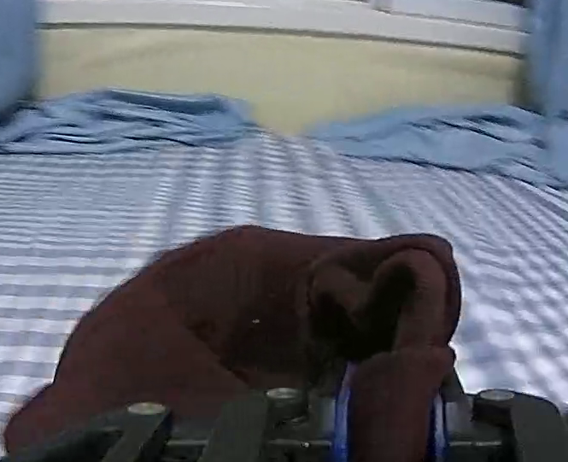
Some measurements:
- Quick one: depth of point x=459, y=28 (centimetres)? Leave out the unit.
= 140.8
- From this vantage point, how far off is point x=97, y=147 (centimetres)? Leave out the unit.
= 120.9
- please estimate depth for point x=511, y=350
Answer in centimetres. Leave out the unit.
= 56.0
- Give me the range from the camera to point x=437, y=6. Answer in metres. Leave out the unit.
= 1.437
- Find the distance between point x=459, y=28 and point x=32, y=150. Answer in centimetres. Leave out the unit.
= 99.3
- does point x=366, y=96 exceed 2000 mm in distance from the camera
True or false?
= False.
